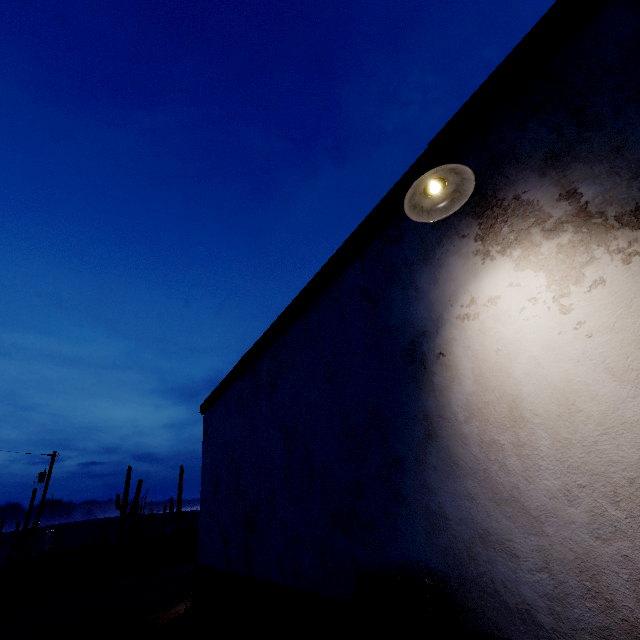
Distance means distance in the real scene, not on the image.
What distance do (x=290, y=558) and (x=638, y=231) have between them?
4455 millimetres

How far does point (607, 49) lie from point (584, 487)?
2468 millimetres

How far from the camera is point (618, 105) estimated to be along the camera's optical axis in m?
1.78

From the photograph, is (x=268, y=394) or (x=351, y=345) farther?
(x=268, y=394)

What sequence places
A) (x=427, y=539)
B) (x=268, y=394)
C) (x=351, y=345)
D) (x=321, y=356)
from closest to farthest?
(x=427, y=539) → (x=351, y=345) → (x=321, y=356) → (x=268, y=394)

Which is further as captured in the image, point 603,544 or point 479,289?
point 479,289

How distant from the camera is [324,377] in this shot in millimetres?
3838

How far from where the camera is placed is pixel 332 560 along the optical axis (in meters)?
3.20

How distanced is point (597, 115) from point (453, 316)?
1.43 metres

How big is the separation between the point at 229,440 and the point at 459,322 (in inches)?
213

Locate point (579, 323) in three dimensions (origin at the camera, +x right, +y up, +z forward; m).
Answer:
(1.44, -0.02, 1.77)

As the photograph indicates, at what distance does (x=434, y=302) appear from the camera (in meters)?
2.63

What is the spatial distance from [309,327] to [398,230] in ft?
5.89

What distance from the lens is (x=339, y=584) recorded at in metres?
3.06

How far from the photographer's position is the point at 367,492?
2939 millimetres

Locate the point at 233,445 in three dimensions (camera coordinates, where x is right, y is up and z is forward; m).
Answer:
(-1.65, -2.40, 6.12)

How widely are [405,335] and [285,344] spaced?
242cm

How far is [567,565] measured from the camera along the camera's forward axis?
1.65m

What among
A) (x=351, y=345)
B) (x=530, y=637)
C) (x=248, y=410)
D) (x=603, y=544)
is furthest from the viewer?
(x=248, y=410)

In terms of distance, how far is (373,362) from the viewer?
315cm

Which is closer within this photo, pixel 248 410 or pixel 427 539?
pixel 427 539

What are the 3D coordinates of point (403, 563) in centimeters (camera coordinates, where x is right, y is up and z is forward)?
(65, -190, 249)

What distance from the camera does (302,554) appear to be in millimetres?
3652
